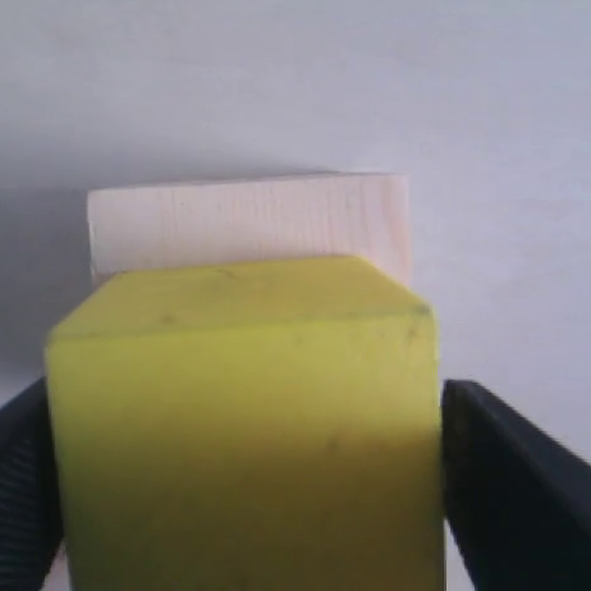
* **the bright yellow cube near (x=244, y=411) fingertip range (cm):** 2.3
